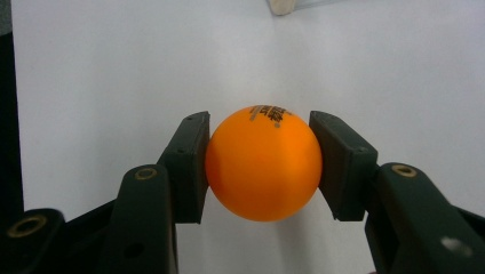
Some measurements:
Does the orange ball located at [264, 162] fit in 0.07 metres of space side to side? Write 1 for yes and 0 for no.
1
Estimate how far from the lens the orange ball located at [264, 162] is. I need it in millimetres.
82 millimetres.
